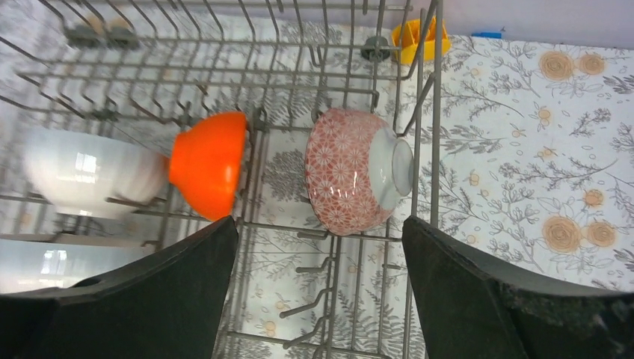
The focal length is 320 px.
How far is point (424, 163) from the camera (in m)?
0.375
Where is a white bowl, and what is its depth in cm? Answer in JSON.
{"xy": [84, 167], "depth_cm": 25.7}
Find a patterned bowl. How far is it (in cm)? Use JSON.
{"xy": [359, 160], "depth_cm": 24.5}
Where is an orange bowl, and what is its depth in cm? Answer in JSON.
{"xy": [208, 151], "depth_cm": 27.6}
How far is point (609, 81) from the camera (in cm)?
37.9
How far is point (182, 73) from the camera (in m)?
0.421
